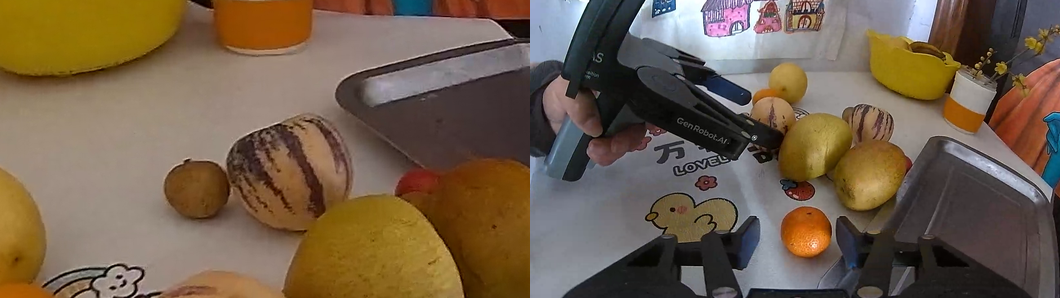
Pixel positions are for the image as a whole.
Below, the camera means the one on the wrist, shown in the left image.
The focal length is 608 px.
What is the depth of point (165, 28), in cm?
42.8
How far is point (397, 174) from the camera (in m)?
0.285
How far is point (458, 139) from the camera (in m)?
0.299
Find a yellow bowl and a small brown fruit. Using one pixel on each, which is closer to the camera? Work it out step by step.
Yellow bowl: at (75, 16), depth ≈ 37.4 cm
Small brown fruit: at (194, 188), depth ≈ 25.7 cm
Compare the depths: 25.7 < 37.4
Answer: small brown fruit
